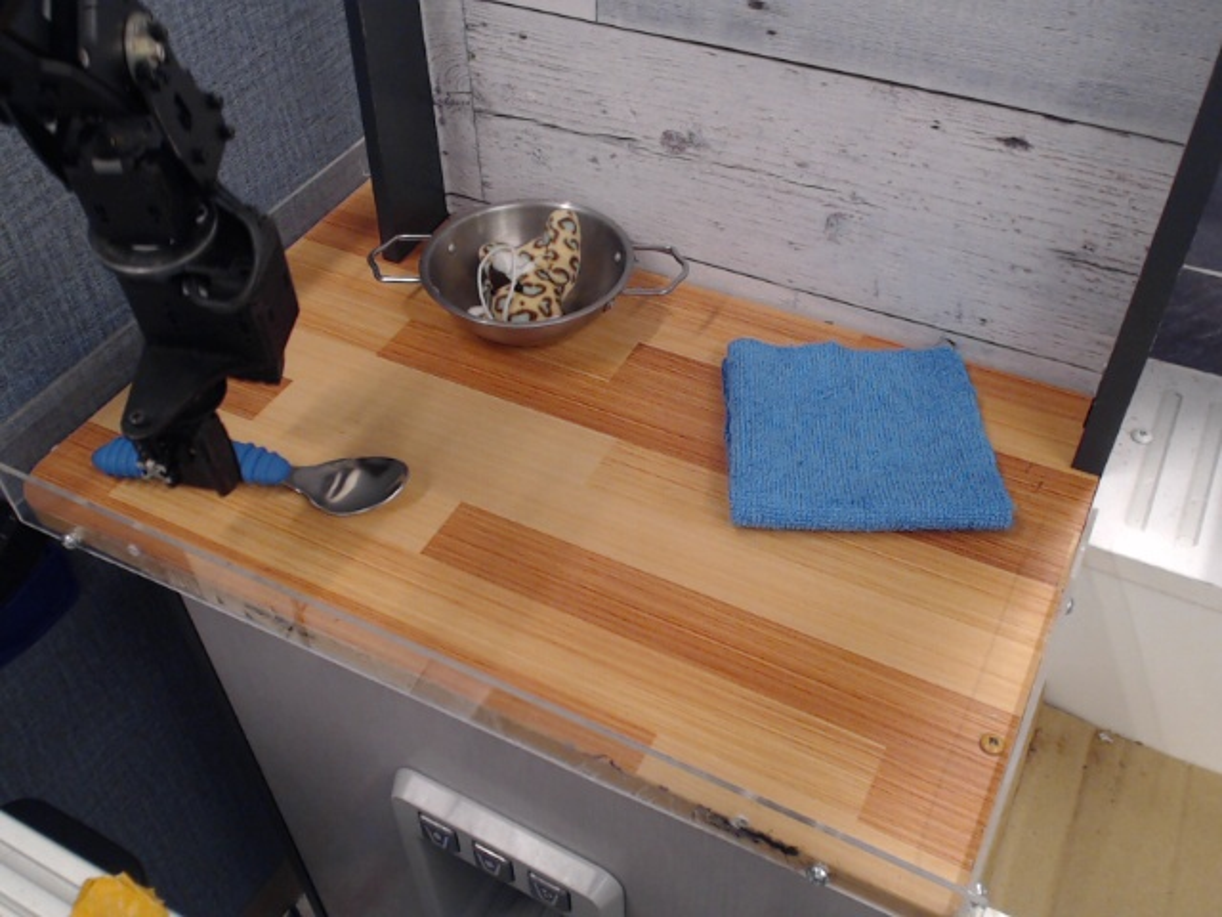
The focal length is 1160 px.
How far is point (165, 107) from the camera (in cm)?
31.8
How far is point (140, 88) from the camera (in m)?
0.312
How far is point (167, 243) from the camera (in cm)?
36.0
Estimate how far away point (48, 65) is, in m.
0.272
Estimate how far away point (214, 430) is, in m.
0.407
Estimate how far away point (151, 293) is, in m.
0.375
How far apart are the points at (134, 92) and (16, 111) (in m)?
0.037
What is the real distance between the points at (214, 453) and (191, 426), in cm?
1.6
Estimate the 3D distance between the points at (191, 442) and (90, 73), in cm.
14.6
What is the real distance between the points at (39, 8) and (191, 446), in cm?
16.6
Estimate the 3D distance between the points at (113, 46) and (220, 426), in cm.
14.9
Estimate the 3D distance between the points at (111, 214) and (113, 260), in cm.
1.5
